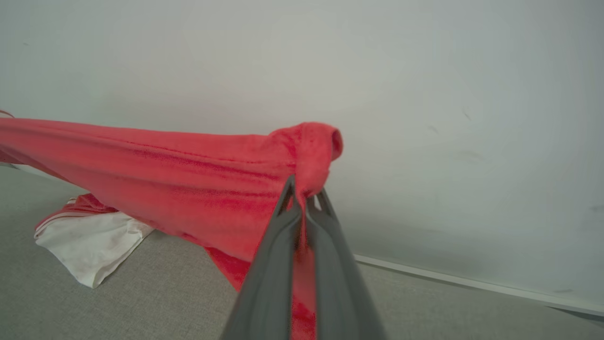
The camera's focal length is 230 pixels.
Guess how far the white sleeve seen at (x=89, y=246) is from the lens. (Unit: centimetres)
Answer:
27.0 cm from the camera.
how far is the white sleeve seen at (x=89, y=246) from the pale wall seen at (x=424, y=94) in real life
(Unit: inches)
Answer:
Straight line: 16.9 in.
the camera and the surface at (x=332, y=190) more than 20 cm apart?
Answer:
yes
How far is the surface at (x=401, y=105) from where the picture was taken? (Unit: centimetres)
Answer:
Looks like 25.5 cm.
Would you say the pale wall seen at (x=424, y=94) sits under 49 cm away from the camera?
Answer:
yes
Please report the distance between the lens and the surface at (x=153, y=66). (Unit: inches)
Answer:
Depth: 11.0 in.
